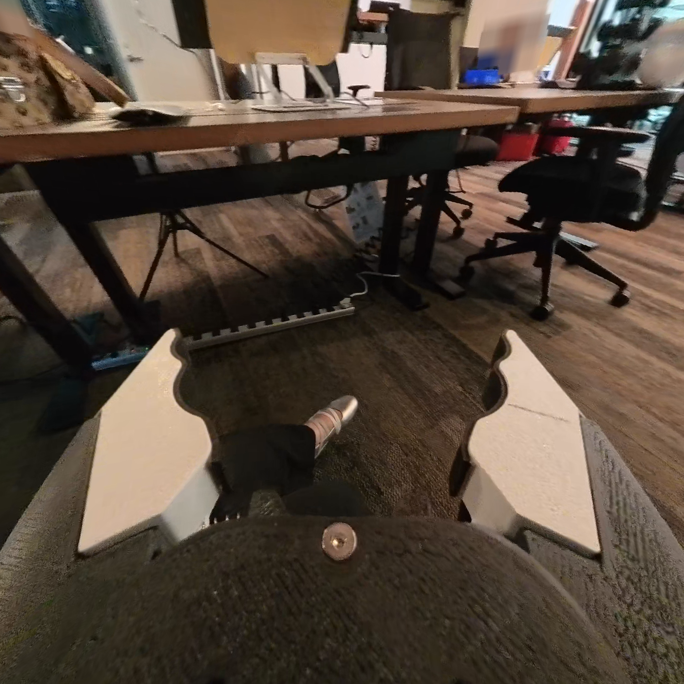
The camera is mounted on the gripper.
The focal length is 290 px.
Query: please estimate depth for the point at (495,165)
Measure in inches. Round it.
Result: 132 in
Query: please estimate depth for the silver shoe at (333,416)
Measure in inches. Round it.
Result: 30 in
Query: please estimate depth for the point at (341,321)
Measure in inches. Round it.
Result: 47 in
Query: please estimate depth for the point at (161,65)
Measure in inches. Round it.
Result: 129 in
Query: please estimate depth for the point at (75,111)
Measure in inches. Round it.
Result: 21 in
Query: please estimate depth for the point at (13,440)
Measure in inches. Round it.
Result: 31 in
